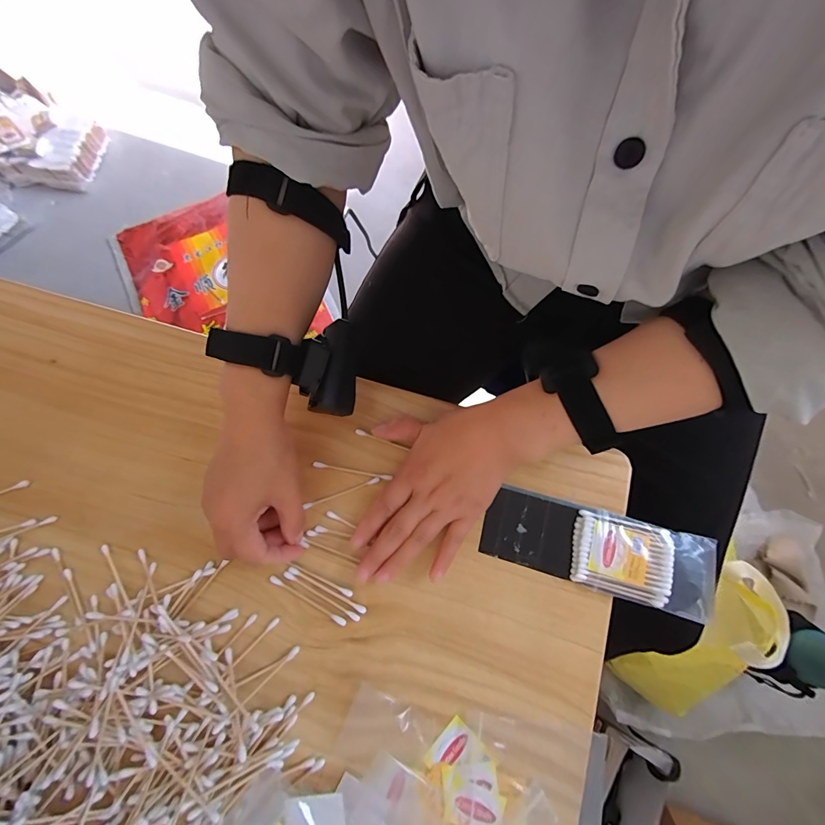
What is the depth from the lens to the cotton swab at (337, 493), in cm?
33.0
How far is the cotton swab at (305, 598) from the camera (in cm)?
30.8
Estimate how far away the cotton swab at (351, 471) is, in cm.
33.5
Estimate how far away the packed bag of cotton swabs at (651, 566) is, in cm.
30.6
